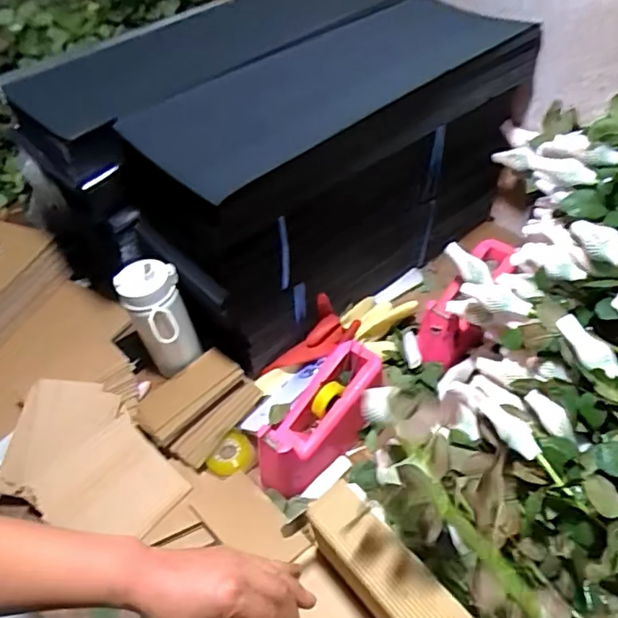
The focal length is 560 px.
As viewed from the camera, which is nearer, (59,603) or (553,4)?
(59,603)

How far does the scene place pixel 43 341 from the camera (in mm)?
925

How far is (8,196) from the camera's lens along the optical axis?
130.5 centimetres

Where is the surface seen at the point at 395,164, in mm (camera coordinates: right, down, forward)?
(115, -191, 746)

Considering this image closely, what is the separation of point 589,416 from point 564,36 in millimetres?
547

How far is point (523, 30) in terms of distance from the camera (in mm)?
748

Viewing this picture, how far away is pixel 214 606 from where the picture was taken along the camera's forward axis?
0.465m

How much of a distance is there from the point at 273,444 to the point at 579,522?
33.9cm

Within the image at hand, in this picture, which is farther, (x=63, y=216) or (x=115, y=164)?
(x=63, y=216)

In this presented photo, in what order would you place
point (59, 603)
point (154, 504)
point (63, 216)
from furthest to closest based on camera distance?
point (63, 216) → point (154, 504) → point (59, 603)

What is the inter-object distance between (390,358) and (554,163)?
345mm

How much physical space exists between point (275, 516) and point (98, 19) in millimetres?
1385

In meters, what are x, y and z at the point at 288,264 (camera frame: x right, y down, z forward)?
(-0.027, -0.059, 0.760)

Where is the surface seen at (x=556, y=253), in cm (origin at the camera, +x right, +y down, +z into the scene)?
(29.9, -6.8, 66.7)

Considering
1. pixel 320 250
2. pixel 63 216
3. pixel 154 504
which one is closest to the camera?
pixel 154 504

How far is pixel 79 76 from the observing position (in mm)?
894

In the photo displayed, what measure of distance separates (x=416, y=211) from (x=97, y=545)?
0.627 meters

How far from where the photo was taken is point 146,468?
737mm

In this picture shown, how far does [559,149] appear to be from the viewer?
0.725m

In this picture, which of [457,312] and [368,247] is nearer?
[457,312]

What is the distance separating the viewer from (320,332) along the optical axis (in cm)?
84.2

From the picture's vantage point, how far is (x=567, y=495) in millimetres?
540

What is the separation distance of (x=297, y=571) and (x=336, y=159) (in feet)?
1.469
